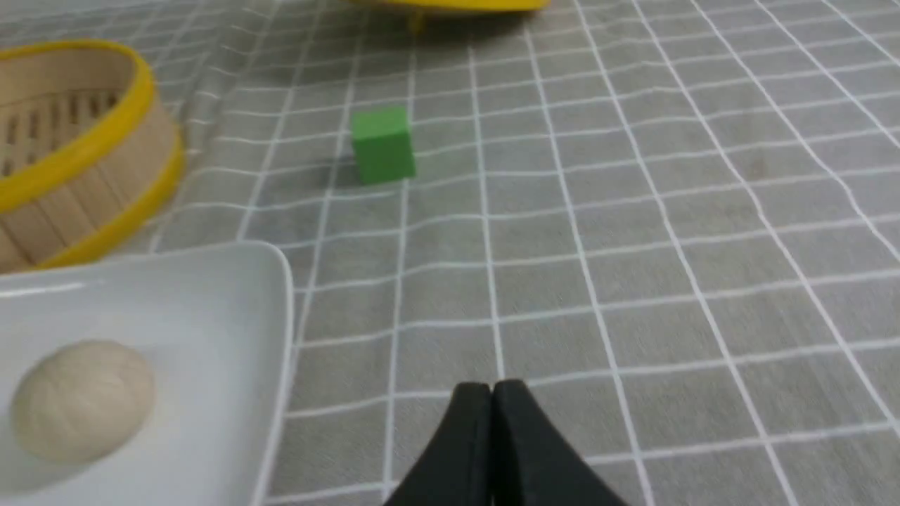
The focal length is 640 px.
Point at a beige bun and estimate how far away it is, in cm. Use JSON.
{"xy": [83, 400], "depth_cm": 24.8}
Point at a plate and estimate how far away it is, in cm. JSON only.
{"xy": [210, 301], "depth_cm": 32.5}
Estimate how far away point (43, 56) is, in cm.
47.8
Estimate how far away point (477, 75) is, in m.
0.499
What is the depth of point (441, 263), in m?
0.339
